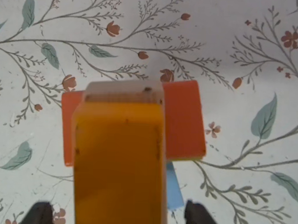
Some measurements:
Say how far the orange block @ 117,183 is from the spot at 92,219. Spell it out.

Twelve millimetres.

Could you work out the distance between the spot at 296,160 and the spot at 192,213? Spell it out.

One hundred sixty-five millimetres.

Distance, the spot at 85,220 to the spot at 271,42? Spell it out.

One hundred ninety-seven millimetres.

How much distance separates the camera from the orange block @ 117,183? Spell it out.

Eighty-five millimetres.

